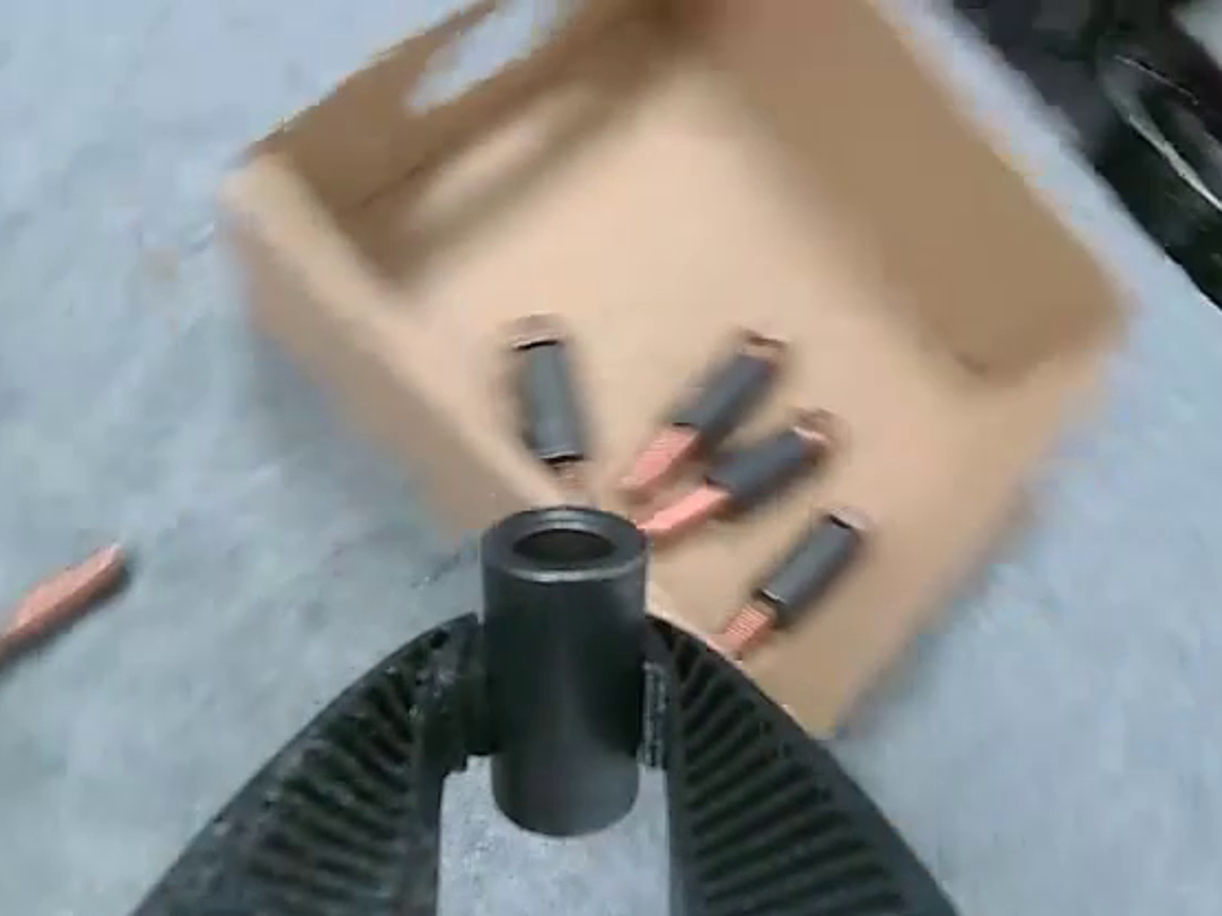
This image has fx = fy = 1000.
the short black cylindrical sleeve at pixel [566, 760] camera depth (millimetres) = 127
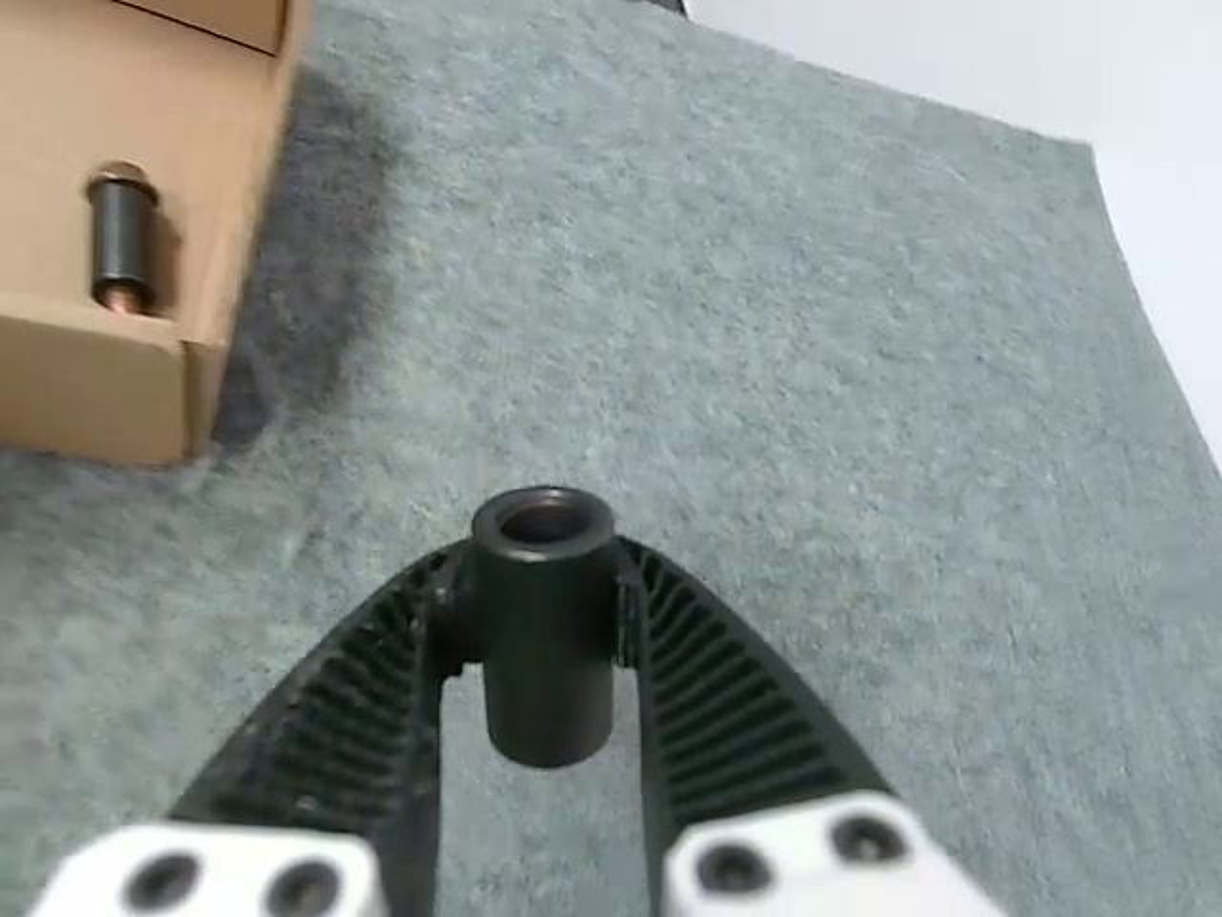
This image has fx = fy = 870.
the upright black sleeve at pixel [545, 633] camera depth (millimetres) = 120
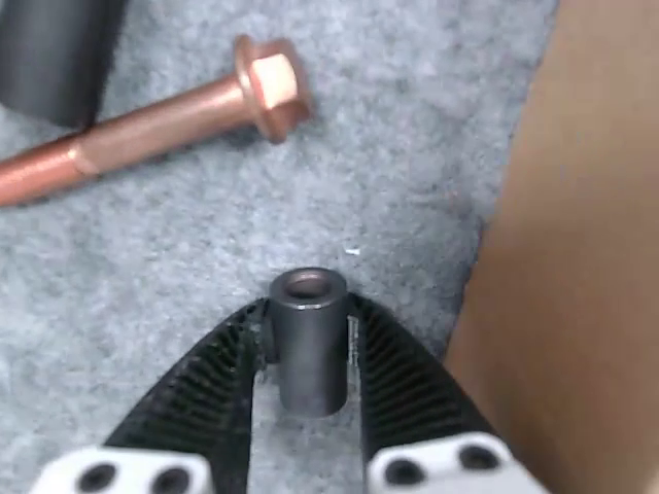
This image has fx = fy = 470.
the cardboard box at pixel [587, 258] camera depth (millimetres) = 71
